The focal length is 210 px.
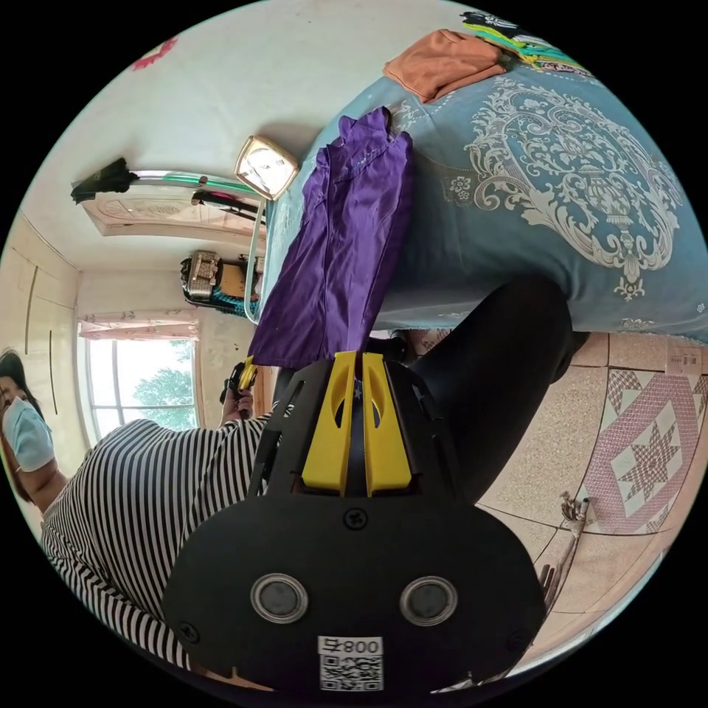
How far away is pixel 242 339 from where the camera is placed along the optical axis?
3.153 metres

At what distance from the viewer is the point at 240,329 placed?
3.117 meters

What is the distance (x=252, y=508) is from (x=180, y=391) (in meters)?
4.010

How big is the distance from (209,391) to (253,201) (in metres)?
2.900

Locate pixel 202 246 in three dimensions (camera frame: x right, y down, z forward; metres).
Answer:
(-1.892, -1.419, 1.903)

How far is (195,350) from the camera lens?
2.688 m

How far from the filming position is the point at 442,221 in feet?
1.013

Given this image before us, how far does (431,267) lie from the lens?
34.7 centimetres

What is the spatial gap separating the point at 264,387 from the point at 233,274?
6.116 feet

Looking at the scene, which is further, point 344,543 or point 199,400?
point 199,400

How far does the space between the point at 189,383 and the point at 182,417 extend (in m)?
0.653

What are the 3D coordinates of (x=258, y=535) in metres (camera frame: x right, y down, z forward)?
(-0.025, 0.045, 0.039)

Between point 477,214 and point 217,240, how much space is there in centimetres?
272.2

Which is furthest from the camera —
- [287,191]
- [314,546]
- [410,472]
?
[287,191]

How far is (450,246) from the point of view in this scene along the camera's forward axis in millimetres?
304

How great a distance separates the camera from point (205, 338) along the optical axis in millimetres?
2772

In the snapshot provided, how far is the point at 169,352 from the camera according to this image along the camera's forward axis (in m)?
2.514

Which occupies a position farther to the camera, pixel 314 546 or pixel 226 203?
pixel 226 203

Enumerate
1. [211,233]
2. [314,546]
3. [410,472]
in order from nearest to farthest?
[314,546] → [410,472] → [211,233]

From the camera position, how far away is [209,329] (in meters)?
2.803

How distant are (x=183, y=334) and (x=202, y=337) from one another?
0.323 meters

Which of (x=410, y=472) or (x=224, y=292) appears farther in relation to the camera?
(x=224, y=292)

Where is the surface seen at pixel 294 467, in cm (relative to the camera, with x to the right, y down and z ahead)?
(-2.0, 3.5, 6.2)
